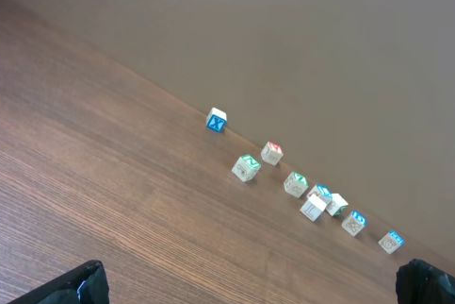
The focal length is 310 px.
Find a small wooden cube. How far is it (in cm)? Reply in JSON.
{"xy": [245, 168], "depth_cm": 48.6}
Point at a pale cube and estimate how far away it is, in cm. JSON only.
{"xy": [392, 241], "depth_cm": 57.5}
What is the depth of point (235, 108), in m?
0.60
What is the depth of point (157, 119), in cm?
49.3
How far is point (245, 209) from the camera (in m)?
0.43
